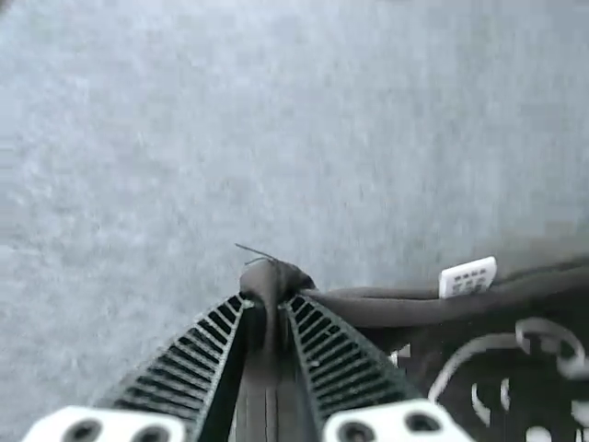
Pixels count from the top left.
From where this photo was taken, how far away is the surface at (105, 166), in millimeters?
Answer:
About 296 mm.
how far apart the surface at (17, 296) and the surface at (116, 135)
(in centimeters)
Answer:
About 12.6 cm.
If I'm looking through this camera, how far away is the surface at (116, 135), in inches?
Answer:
About 12.0 in.
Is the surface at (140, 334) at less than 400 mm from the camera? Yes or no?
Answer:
Yes.
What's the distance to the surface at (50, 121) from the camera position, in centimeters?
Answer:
About 31.7 cm.
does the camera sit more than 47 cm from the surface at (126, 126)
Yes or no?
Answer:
No.
